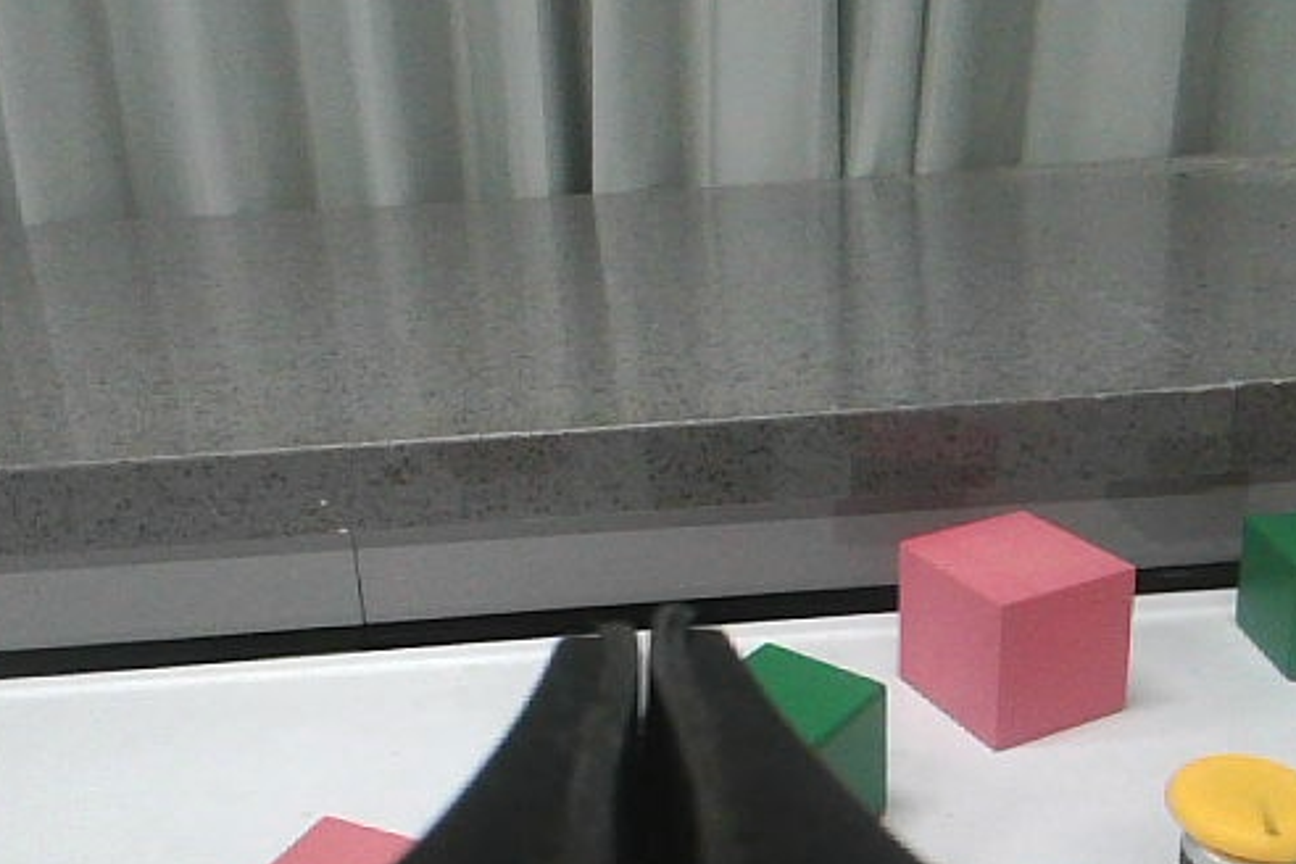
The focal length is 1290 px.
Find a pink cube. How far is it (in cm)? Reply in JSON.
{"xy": [1015, 607], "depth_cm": 44.8}
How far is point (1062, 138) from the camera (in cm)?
119.4
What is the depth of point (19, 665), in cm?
56.0
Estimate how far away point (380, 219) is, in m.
1.073
